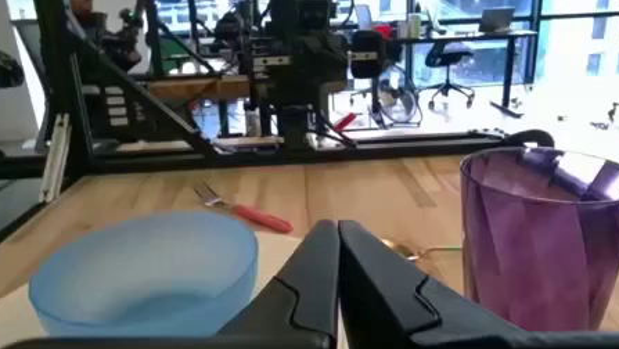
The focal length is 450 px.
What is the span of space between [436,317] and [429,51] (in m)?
4.583

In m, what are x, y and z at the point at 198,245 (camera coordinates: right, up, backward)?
(-0.104, -0.067, -0.423)

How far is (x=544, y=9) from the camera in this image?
4.555 m

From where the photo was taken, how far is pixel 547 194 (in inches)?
10.35

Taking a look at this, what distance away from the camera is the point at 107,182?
0.713 m

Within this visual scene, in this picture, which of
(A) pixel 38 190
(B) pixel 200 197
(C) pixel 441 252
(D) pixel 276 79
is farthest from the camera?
(A) pixel 38 190

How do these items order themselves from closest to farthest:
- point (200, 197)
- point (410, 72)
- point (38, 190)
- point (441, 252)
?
point (441, 252), point (200, 197), point (38, 190), point (410, 72)

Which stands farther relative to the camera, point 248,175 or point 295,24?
point 248,175

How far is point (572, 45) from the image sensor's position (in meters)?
4.556

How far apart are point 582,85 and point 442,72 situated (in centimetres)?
146.1

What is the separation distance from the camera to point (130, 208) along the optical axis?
614 mm

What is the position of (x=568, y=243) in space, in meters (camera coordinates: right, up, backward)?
(0.115, -0.030, -0.203)

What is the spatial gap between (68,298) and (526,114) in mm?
4422

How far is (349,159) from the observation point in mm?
765

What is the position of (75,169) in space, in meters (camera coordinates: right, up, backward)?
(-0.387, 0.008, -0.736)

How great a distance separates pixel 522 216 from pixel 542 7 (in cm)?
519.0

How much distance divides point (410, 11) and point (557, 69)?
5.321 ft

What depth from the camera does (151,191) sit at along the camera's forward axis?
66.7 centimetres

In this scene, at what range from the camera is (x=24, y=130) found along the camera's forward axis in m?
3.934

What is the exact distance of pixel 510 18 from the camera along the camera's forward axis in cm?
418.2

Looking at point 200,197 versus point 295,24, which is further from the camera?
point 200,197

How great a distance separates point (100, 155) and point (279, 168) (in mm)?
314
